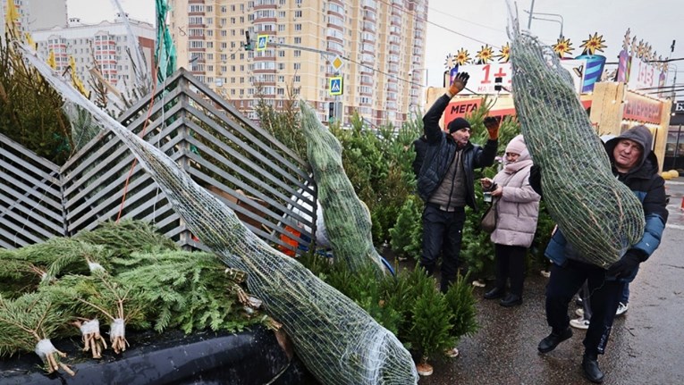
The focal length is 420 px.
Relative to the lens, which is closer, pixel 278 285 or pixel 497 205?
pixel 278 285

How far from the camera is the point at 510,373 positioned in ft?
9.13

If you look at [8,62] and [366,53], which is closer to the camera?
[8,62]

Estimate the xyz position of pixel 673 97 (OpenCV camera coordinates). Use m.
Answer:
(18.72, -5.35, 23.50)

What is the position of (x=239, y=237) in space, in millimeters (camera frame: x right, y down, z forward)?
(-492, 214, 1991)

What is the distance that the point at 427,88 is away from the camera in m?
15.2

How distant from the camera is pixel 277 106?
5.24m

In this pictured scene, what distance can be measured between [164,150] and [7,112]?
5.18ft

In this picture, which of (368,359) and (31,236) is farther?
(31,236)

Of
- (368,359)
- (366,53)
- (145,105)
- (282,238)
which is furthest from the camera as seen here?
(366,53)

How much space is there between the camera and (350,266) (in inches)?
128

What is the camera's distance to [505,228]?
3.79 meters

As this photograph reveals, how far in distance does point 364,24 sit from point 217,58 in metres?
20.9

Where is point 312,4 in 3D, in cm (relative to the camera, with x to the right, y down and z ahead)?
(-326, -2082, 4597)

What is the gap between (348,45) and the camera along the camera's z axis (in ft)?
187

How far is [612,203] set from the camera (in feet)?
7.48

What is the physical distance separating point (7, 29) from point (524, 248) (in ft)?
18.0

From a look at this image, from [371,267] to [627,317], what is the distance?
2447 mm

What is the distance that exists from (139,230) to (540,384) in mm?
2694

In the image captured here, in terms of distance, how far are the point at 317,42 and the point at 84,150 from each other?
47777 mm

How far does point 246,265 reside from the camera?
1.99 m

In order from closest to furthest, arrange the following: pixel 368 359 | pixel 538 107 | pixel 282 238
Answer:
pixel 368 359 → pixel 538 107 → pixel 282 238

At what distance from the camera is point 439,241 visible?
11.9 ft
